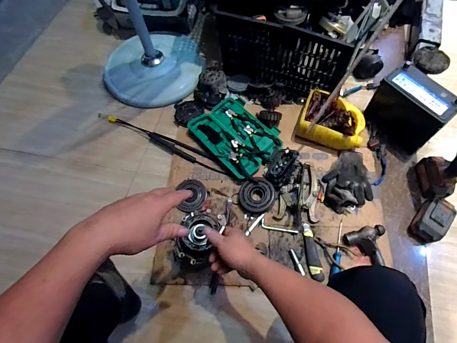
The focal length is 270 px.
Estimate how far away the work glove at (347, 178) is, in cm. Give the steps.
Opposite edges: (344, 151), (344, 213)
Real size parallel to the image plane: about 20.0 cm
Apparent size = 213 - 151 = 62 px
Depth = focal length * real size / apparent size = 270 * 20.0 / 62 = 87.1 cm
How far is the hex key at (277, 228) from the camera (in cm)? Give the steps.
Opposite edges: (261, 221), (296, 234)
Real size parallel to the image plane: about 11.7 cm
Apparent size = sqrt((296 - 261)^2 + (234 - 221)^2) = 37 px
Depth = focal length * real size / apparent size = 270 * 11.7 / 37 = 85.4 cm
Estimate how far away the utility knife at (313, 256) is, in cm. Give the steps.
Opposite edges: (304, 223), (318, 281)
Real size parallel to the image plane: about 17.4 cm
Apparent size = sqrt((318 - 304)^2 + (281 - 223)^2) = 60 px
Depth = focal length * real size / apparent size = 270 * 17.4 / 60 = 78.3 cm
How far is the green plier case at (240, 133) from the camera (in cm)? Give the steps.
Opposite edges: (192, 118), (254, 175)
Real size parallel to the image plane: about 29.2 cm
Apparent size = sqrt((254 - 192)^2 + (175 - 118)^2) = 84 px
Depth = focal length * real size / apparent size = 270 * 29.2 / 84 = 93.9 cm
